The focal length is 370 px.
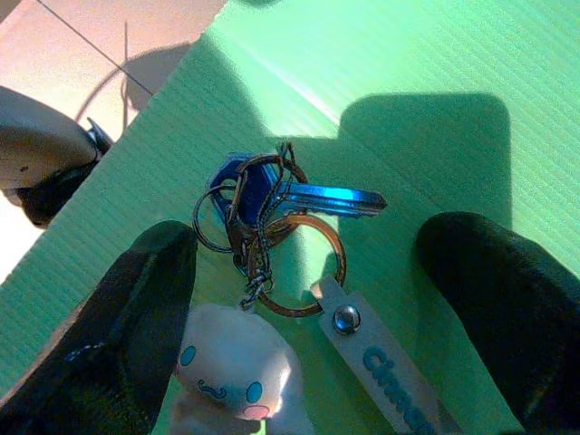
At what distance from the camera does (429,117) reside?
110 millimetres

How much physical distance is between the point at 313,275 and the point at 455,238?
4.0 centimetres

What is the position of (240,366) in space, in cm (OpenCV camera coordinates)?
(-1.1, 3.4, 8.3)

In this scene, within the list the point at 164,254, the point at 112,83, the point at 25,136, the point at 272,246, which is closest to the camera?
the point at 164,254

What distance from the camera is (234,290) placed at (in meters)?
0.106

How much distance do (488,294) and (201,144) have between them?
0.087 meters

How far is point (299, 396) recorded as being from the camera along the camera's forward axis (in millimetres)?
85

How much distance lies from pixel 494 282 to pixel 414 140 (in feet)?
0.171

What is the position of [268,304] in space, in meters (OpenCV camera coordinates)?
(-0.006, 0.025, 0.101)

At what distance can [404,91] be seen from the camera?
110 millimetres

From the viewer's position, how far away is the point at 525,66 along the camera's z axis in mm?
108

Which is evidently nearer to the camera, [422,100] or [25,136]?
[422,100]

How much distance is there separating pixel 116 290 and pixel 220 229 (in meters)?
0.040

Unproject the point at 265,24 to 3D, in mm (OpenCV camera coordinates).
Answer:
(-8, -59, 112)

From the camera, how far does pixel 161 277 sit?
7.6 cm

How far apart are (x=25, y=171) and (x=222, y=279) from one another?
0.269 metres

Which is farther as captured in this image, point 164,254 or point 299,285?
point 299,285

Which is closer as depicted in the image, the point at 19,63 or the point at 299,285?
the point at 299,285

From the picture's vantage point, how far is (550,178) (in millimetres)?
107

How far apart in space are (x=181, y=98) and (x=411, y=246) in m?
0.083

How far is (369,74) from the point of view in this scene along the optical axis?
0.111 metres

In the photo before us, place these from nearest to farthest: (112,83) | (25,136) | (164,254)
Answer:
1. (164,254)
2. (25,136)
3. (112,83)

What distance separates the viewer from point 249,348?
0.084m
